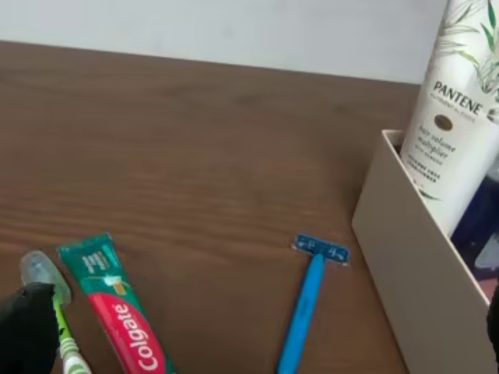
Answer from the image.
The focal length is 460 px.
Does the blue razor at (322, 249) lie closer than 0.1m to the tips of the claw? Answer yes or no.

No.

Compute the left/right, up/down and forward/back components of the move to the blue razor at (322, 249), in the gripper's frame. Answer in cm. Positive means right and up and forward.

(4, -14, 19)

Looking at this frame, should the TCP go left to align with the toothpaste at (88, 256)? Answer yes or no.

Yes.

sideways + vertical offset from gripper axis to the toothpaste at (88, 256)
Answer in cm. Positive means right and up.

(-11, -12)

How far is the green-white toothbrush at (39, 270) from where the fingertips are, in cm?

21

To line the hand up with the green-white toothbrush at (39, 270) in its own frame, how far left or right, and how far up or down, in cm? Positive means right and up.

(-13, -11)

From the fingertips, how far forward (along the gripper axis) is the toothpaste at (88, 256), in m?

0.16

